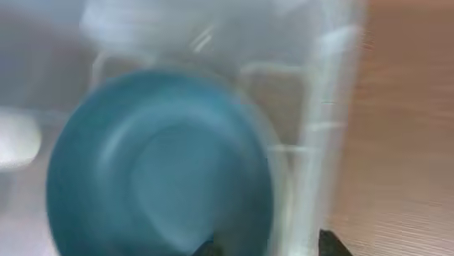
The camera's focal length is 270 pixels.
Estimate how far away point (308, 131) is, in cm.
25.7
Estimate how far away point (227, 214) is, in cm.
24.4
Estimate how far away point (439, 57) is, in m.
0.233
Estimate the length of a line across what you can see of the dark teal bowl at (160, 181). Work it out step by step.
Real size ~ 19.1 cm
Edges: (47, 185), (272, 185)
Size in pixels = 272 - 47 = 225 px
